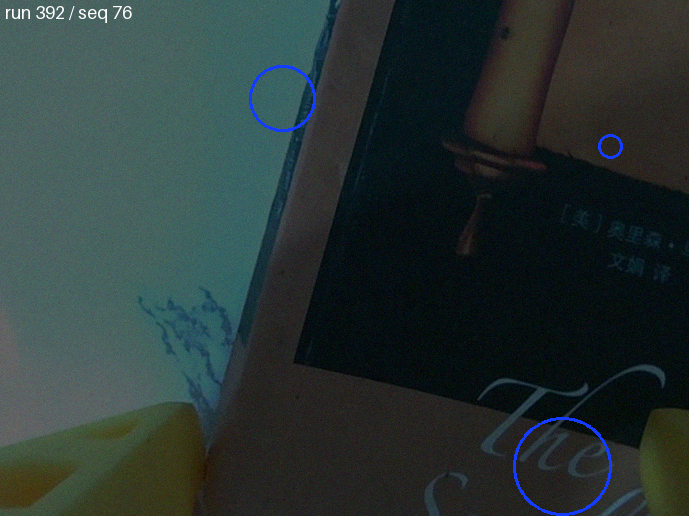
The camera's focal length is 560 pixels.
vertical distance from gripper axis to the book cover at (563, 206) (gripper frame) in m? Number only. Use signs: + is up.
0.035
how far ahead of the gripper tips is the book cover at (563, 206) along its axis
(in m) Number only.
0.018
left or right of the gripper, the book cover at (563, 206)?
right
